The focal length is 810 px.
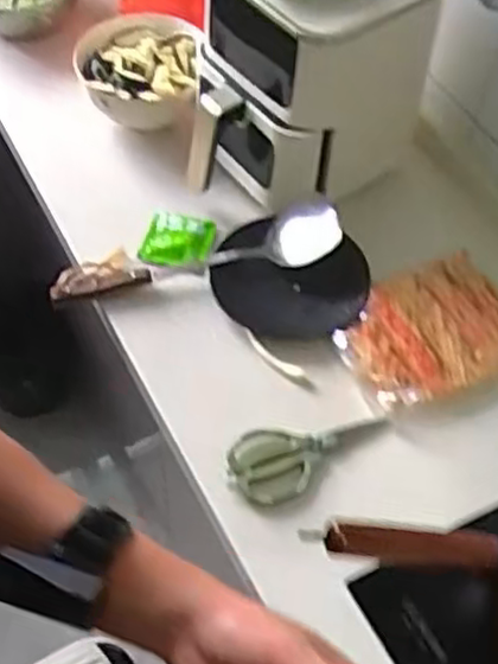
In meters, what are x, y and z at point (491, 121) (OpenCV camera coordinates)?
(0.321, -0.274, 1.150)

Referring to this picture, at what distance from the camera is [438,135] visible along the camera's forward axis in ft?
3.92

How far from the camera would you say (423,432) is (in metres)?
0.98

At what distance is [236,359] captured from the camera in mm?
1052

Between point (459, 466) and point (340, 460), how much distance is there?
136 mm

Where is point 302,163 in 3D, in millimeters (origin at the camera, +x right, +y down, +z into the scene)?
(71, -222, 1138)

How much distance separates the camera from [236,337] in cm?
106.9

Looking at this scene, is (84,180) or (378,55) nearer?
(378,55)

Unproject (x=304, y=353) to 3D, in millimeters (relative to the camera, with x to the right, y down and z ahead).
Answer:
(71, 30, 1060)

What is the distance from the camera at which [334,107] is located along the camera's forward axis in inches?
41.78

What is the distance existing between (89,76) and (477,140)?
58.7cm

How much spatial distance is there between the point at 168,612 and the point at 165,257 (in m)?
0.75

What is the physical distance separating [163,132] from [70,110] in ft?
0.59

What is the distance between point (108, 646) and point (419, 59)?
3.861ft

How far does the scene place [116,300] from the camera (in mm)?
1110

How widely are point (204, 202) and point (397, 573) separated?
617 millimetres

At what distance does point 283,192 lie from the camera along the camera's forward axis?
1174 mm

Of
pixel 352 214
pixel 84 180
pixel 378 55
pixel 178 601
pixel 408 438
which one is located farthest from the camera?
pixel 84 180

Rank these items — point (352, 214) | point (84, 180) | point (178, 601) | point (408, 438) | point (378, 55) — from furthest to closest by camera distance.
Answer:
point (84, 180) → point (352, 214) → point (378, 55) → point (408, 438) → point (178, 601)

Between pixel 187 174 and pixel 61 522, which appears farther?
pixel 187 174

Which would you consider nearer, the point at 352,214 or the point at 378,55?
the point at 378,55

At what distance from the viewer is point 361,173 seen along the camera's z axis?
4.039 feet

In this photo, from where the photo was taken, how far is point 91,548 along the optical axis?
0.50 m
